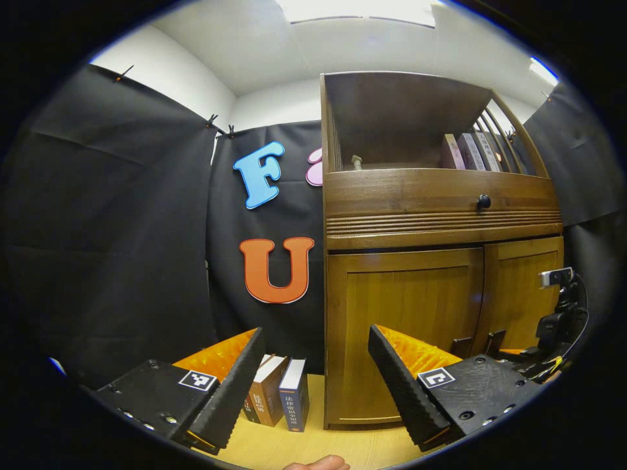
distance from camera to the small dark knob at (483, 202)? It's 24.8 centimeters away.
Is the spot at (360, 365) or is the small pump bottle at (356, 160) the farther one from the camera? The small pump bottle at (356, 160) is deeper.
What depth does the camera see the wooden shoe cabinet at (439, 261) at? The wooden shoe cabinet at (439, 261) sits about 27.1 centimeters away.
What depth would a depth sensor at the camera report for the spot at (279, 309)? 76.0 centimeters.
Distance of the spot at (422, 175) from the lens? It's about 29.5 centimeters away.
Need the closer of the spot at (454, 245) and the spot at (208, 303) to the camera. The closer one is the spot at (454, 245).
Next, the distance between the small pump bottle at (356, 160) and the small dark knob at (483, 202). I'd say 46.9 centimeters.
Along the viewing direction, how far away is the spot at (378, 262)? 29.1 centimeters from the camera.
